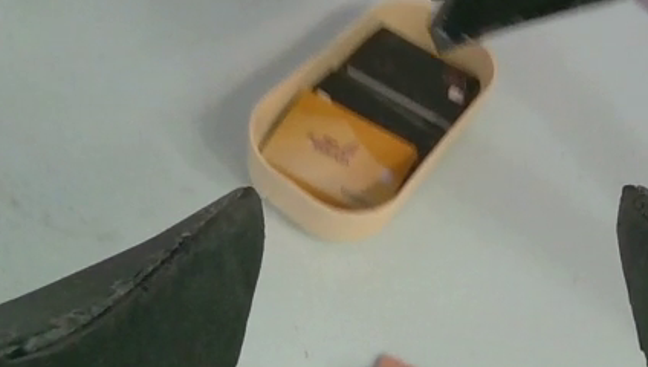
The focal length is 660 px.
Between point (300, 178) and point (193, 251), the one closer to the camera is point (193, 251).
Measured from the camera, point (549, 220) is 44 cm away.
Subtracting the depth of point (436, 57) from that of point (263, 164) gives -8 cm.
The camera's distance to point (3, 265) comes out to 38 cm.
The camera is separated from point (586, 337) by 40 cm.
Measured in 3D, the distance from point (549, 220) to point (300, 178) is 18 cm.
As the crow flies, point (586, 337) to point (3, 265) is 33 cm.
